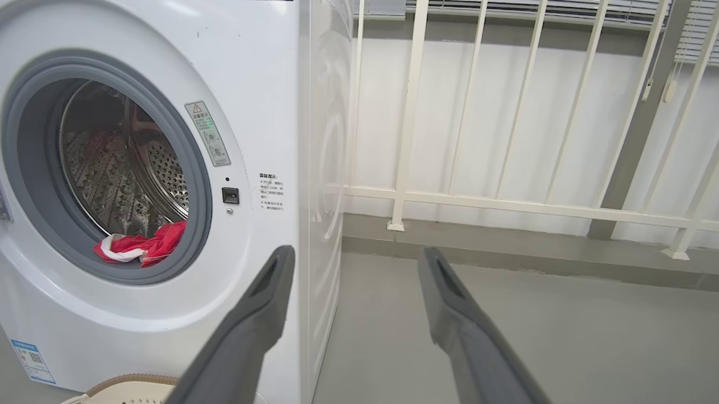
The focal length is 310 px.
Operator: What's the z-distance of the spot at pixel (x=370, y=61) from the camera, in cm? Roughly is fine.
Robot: 131
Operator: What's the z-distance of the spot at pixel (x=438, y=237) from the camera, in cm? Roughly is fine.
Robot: 137
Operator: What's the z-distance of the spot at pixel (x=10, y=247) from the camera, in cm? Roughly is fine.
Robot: 48
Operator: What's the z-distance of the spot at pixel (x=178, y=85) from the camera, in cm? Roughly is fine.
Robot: 38
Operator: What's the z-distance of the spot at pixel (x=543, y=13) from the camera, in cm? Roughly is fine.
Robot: 113
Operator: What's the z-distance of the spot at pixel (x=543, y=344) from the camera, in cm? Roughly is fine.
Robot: 87
